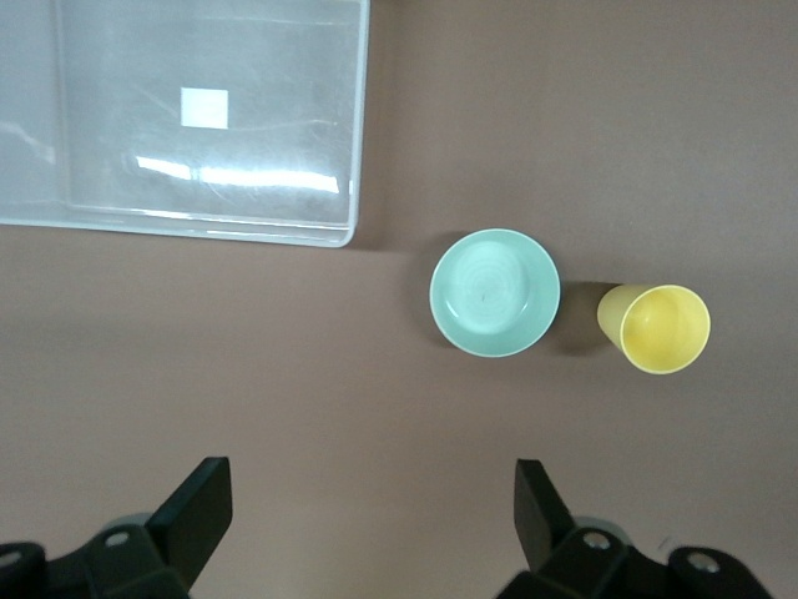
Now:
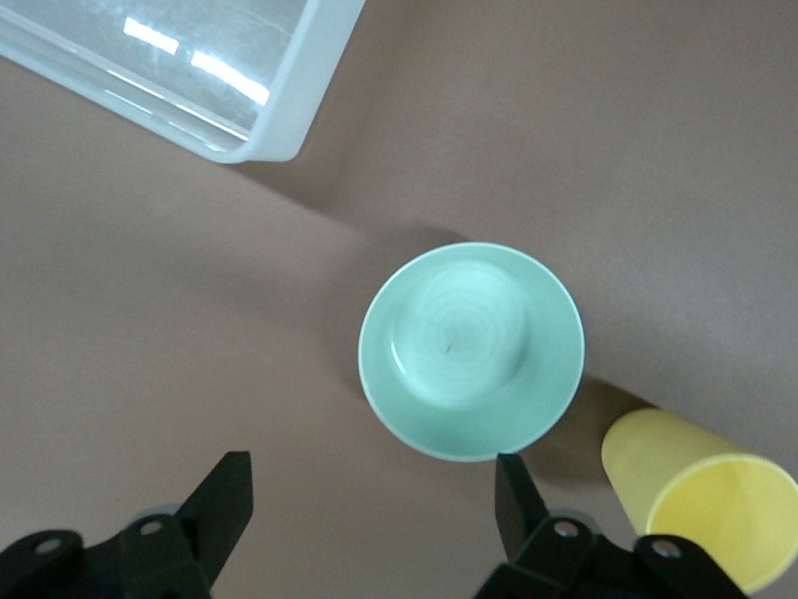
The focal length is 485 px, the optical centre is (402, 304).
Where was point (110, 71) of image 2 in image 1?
[243, 221]
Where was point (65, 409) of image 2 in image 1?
[281, 418]
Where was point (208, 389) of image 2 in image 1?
[356, 375]
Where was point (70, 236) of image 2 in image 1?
[251, 318]
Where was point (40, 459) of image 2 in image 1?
[277, 452]
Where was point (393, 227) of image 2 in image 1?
[425, 242]
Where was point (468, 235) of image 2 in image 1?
[468, 229]
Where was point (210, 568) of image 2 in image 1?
on the gripper
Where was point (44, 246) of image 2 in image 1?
[239, 329]
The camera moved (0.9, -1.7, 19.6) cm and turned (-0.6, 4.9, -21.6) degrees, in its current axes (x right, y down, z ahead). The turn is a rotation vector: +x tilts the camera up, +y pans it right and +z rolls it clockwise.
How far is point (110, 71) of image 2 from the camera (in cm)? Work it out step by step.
Same point in image 1: (243, 221)
Lens distortion: small
With the camera's turn undone = (243, 221) rotated by (0.6, -4.9, 21.6) degrees = (241, 151)
Shift in x = 241 - 110 = 131 px
Pixels from centre = 241 - 402 = -161 px
Depth = (focal length * move right - pixels from centre * move ahead) / shift = (485 * 0.9 - (-161) * 19.6) / 131 = (436.5 - (-3155.6)) / 131 = 3592.1 / 131 = 27.4 cm
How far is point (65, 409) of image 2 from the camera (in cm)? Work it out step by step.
Same point in image 1: (281, 418)
Lens distortion: small
With the camera's turn undone = (281, 418) rotated by (0.6, -4.9, 21.6) degrees = (203, 354)
Shift in x = 203 - 65 = 138 px
Pixels from centre = 203 - 402 = -199 px
Depth = (focal length * move right - pixels from centre * move ahead) / shift = (485 * 0.9 - (-199) * 19.6) / 138 = (436.5 - (-3900.4)) / 138 = 4336.9 / 138 = 31.4 cm
